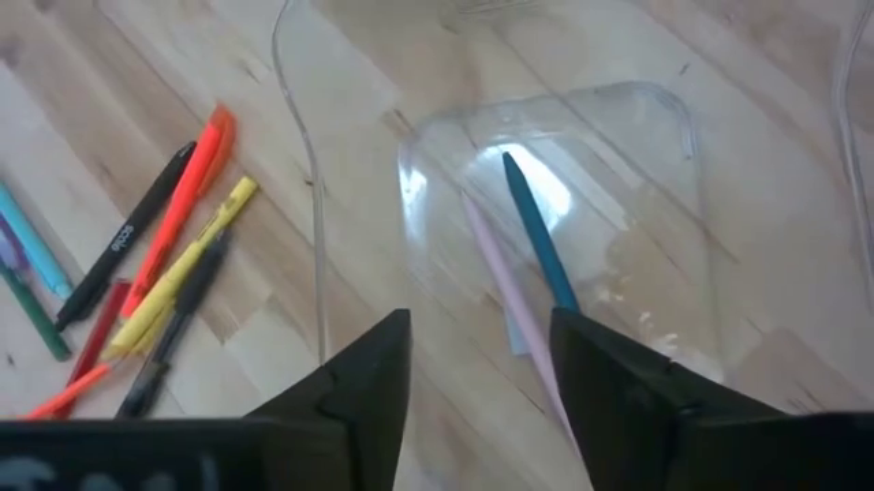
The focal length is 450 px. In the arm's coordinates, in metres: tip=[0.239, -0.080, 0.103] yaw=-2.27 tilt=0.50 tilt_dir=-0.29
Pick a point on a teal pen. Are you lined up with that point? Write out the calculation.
Teal pen: pixel (540, 232)
Spot straight below the gripper: (508, 307)
Gap right in the picture ≈ 0.016 m
Gap up in the picture ≈ 0.037 m
Picture right, in the arm's axes = (cos(yaw), sin(yaw)) = (cos(-2.27), sin(-2.27)) = (-0.644, -0.765)
Picture up, in the arm's axes = (-sin(yaw), cos(yaw)) = (0.765, -0.644)
Move = gap right · picture right + gap up · picture up = 0.016 · (-0.644, -0.765) + 0.037 · (0.765, -0.644) = (0.018, -0.036) m
Target = tip + move = (0.239, -0.080) + (0.018, -0.036) = (0.257, -0.116) m
Distance to move = √(0.018² + (-0.036)²) = 0.040 m
Lined up (within 0.02 m)? 0.040 ≥ 0.02, so no
